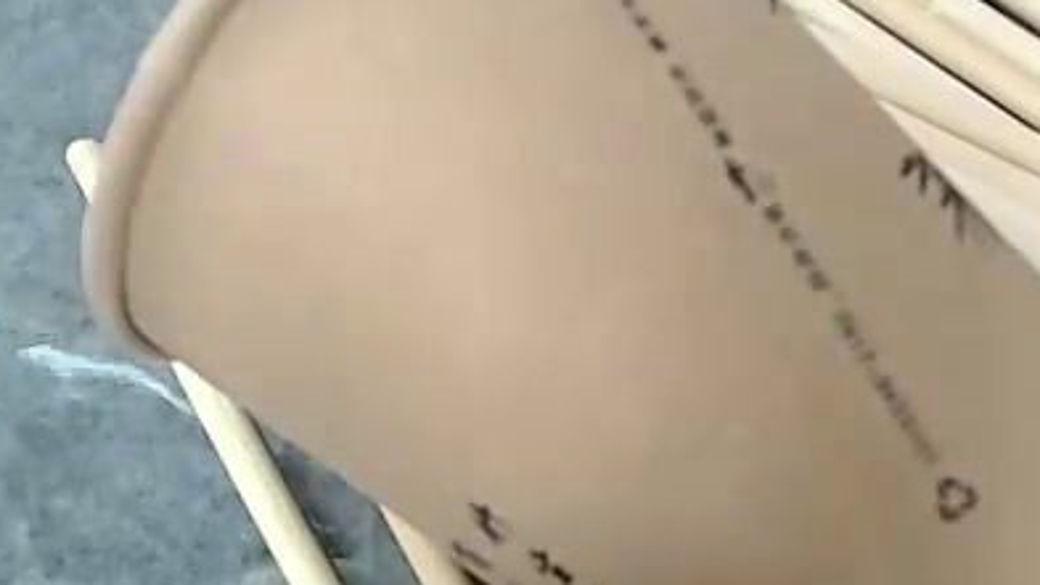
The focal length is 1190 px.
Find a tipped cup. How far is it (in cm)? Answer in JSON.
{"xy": [654, 303], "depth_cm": 9.9}
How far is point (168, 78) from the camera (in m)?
0.099
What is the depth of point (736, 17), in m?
0.102
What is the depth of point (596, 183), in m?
0.097
